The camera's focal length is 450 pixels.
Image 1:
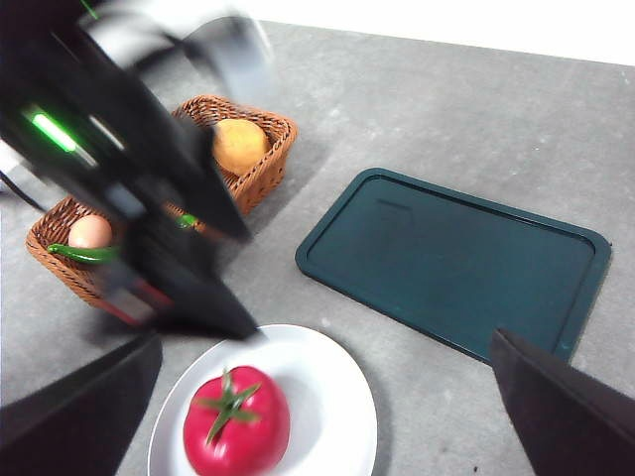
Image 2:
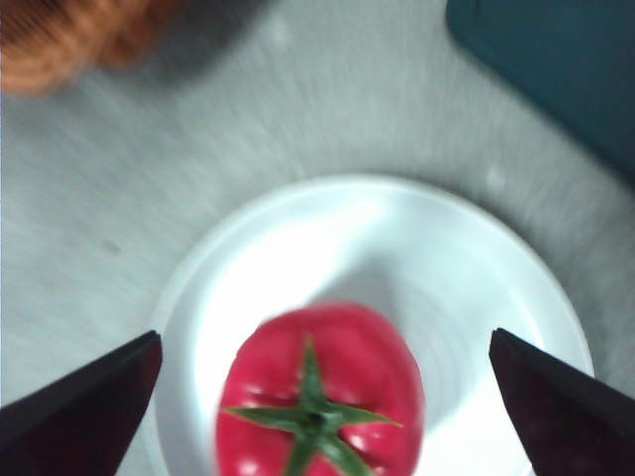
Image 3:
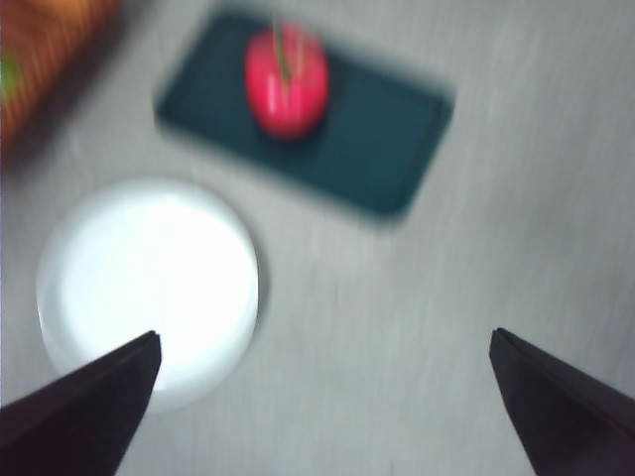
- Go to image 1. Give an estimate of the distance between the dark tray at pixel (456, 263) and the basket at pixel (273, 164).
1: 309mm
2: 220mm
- 2: 220mm
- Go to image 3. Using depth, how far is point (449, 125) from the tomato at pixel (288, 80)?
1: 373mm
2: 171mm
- 2: 171mm
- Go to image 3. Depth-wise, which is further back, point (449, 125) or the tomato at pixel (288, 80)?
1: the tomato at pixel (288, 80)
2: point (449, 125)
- 2: point (449, 125)
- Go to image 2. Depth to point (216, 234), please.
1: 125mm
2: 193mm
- 2: 193mm
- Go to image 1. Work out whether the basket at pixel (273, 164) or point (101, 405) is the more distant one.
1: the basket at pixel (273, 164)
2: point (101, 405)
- 1: the basket at pixel (273, 164)
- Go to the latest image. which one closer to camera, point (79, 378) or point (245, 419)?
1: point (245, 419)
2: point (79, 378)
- 2: point (79, 378)
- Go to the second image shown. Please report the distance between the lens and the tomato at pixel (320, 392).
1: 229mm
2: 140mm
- 2: 140mm
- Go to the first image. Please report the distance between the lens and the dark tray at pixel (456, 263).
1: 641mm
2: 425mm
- 2: 425mm
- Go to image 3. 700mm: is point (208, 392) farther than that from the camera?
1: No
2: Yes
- 1: No
